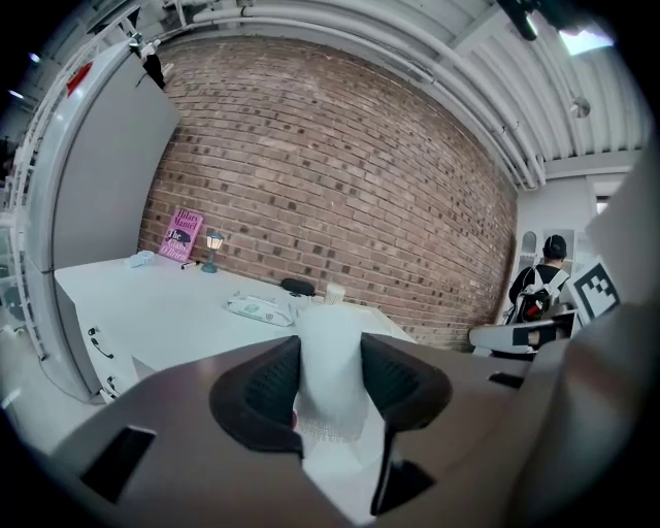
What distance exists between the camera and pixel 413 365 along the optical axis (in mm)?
50

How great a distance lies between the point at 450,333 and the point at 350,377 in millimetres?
1624

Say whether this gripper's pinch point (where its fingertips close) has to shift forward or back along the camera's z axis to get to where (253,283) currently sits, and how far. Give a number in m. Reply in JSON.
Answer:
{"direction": "forward", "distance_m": 0.570}

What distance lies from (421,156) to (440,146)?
0.283 meters

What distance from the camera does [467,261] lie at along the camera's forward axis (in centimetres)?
105.7

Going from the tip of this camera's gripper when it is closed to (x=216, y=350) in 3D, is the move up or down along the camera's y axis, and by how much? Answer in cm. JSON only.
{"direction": "down", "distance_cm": 12.2}

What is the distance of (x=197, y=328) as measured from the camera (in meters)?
0.275

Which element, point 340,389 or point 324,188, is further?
point 324,188

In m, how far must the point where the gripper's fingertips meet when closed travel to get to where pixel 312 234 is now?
0.693

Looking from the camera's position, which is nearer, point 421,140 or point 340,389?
point 340,389

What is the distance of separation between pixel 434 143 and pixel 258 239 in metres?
1.380

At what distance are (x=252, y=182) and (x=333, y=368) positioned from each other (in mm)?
840

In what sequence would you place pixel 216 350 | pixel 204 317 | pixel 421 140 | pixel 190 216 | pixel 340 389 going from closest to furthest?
pixel 340 389 → pixel 216 350 → pixel 204 317 → pixel 190 216 → pixel 421 140

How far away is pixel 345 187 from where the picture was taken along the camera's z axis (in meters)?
0.772

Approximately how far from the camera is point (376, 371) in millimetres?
73

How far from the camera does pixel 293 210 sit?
733 millimetres

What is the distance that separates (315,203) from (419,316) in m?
1.024

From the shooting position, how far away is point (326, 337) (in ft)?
0.273

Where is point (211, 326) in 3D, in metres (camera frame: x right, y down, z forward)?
(-0.279, 0.153, 0.304)

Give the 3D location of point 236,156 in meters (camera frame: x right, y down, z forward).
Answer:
(-0.471, -0.542, 0.634)

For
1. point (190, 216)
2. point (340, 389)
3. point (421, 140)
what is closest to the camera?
point (340, 389)

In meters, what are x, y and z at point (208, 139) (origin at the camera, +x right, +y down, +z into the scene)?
(-0.649, -0.663, 0.580)

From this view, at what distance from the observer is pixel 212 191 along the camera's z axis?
634 millimetres

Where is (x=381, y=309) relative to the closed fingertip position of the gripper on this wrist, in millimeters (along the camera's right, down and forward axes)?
(313, 242, 804)

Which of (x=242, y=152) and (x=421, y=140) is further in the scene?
(x=421, y=140)

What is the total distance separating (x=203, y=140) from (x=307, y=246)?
2.766 ft

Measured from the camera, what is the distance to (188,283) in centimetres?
43.9
